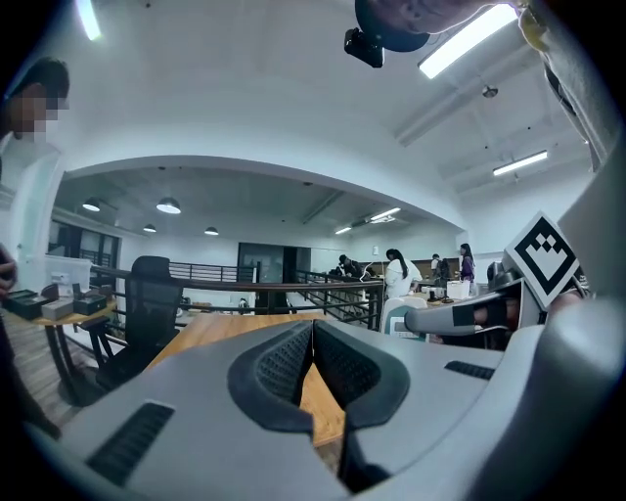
Operator: Checking: how far is pixel column 252, row 236 from my camera right now? Use a full sentence.
Robot: The camera's distance to pixel column 252, row 236 comes out to 5.75 m.
Operator: Checking: how far is pixel column 257, row 324 from my camera right now? Use a full sentence.
Robot: The camera's distance to pixel column 257, row 324 comes out to 0.97 m.
Operator: Checking: how far is pixel column 205, row 186 from my camera right now? Use a full sentence.
Robot: The camera's distance to pixel column 205, row 186 comes out to 3.54 m.
Operator: Checking: how far is pixel column 353, row 127 from my camera right now? Use a full sentence.
Robot: The camera's distance to pixel column 353, row 127 comes out to 1.88 m.
